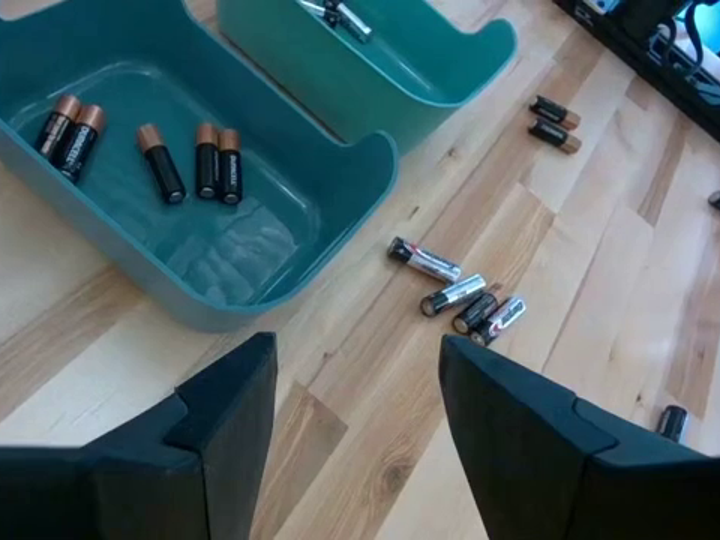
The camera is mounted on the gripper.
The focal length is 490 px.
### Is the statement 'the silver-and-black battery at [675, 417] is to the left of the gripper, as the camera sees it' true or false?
false

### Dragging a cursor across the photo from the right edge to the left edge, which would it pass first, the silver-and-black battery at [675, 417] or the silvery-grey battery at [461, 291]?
the silver-and-black battery

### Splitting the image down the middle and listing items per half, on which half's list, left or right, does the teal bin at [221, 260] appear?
left

